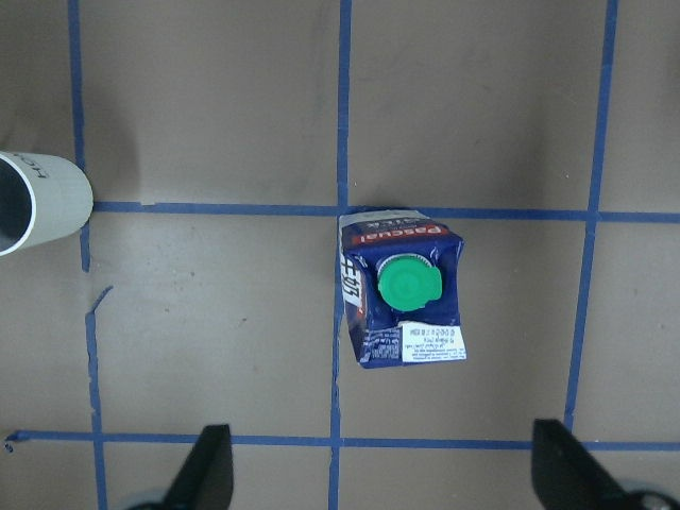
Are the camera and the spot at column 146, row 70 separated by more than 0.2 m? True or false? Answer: True.
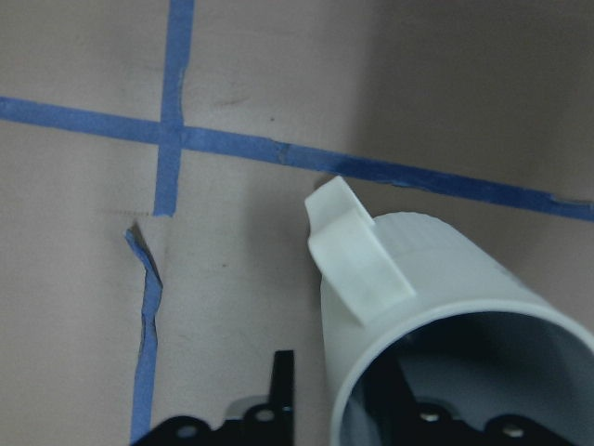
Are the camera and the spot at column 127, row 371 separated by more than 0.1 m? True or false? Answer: True.
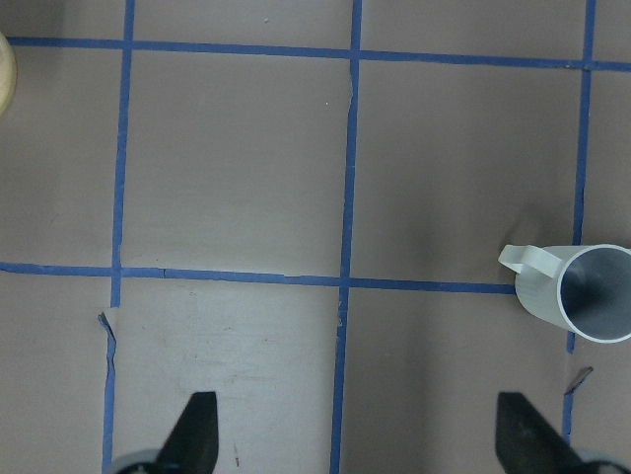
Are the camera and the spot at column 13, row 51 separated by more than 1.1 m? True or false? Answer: False.
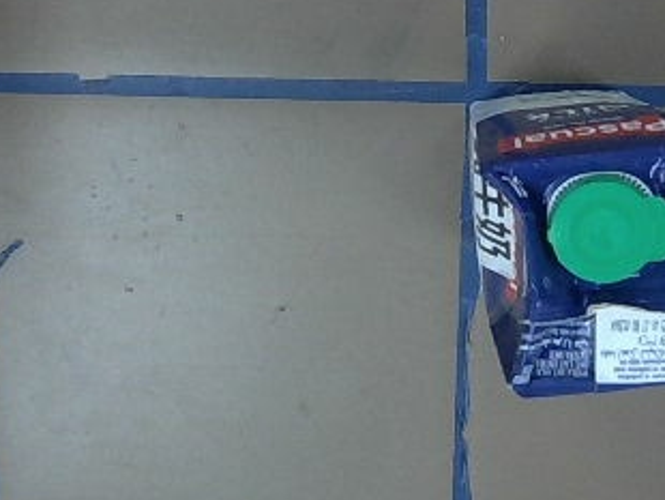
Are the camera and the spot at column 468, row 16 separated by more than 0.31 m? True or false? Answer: True.
